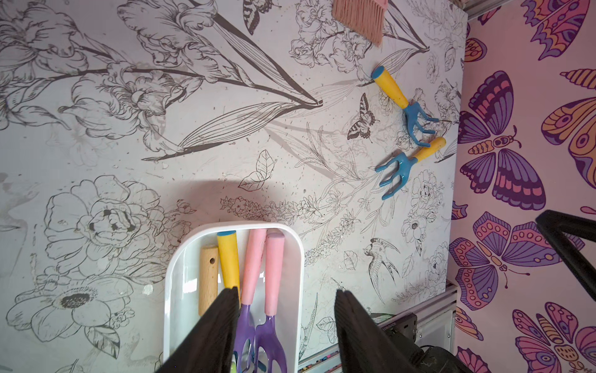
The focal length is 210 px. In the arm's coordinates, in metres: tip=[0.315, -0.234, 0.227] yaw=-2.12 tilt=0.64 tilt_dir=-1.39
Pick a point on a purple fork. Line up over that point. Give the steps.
Purple fork: pixel (265, 337)
Going straight down, the gripper lands at: (211, 214)
Error right in the picture ≈ 0.064 m
Error up in the picture ≈ -0.165 m
Picture right, in the arm's axes = (cos(yaw), sin(yaw)) = (cos(-2.12), sin(-2.12)) = (-0.522, -0.853)
Picture up, in the arm's axes = (-sin(yaw), cos(yaw)) = (0.853, -0.522)
Move = error right × picture right + error up × picture up = 0.064 × (-0.522, -0.853) + (-0.165) × (0.853, -0.522) = (-0.174, 0.032) m
Goal = tip + move = (0.315, -0.234) + (-0.174, 0.032) = (0.141, -0.202) m
Distance to move = √((-0.174)² + 0.032²) = 0.177 m
Already lined up (within 0.02 m)? 0.177 ≥ 0.02, so no
